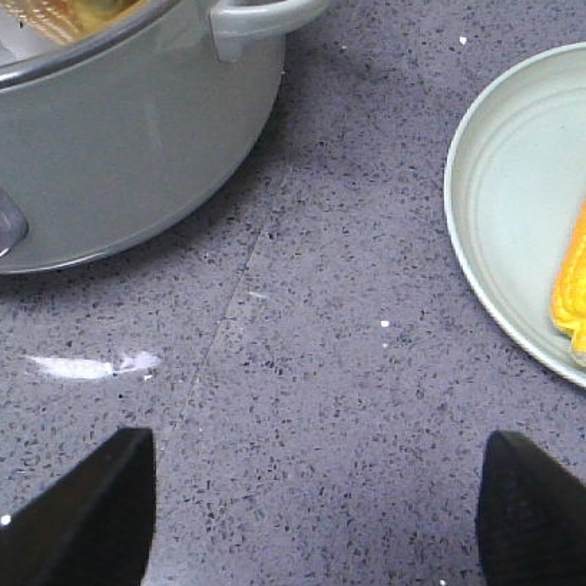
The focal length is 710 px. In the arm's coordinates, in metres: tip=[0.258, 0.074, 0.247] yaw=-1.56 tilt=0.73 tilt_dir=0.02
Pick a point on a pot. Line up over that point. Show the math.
Pot: pixel (23, 154)
Where the gripper would land: (316, 538)
Gap right in the image ≈ -0.102 m
Gap up in the image ≈ 0.117 m
Image right, in the arm's axes = (cos(yaw), sin(yaw)) = (cos(-1.56), sin(-1.56)) = (0.011, -1.000)
Image up, in the arm's axes = (-sin(yaw), cos(yaw)) = (1.000, 0.011)
Move = gap right * image right + gap up * image up = -0.102 * (0.011, -1.000) + 0.117 * (1.000, 0.011) = (0.116, 0.103) m
New position = tip + move = (0.258, 0.074) + (0.116, 0.103) = (0.374, 0.177) m
Distance to move = sqrt(0.116^2 + 0.103^2) = 0.155 m
Lined up before the move (within 0.02 m)? 0.155 >= 0.02, so no
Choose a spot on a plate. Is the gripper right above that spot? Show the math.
Plate: pixel (529, 143)
Where the gripper would land: (316, 538)
Gap right in the image ≈ 0.106 m
Gap up in the image ≈ 0.194 m
Image right, in the arm's axes = (cos(yaw), sin(yaw)) = (cos(-1.56), sin(-1.56)) = (0.011, -1.000)
Image up, in the arm's axes = (-sin(yaw), cos(yaw)) = (1.000, 0.011)
Move = gap right * image right + gap up * image up = 0.106 * (0.011, -1.000) + 0.194 * (1.000, 0.011) = (0.195, -0.104) m
New position = tip + move = (0.258, 0.074) + (0.195, -0.104) = (0.453, -0.030) m
Distance to move = sqrt(0.195^2 + (-0.104)^2) = 0.221 m
Lined up (within 0.02 m)? 0.221 >= 0.02, so no
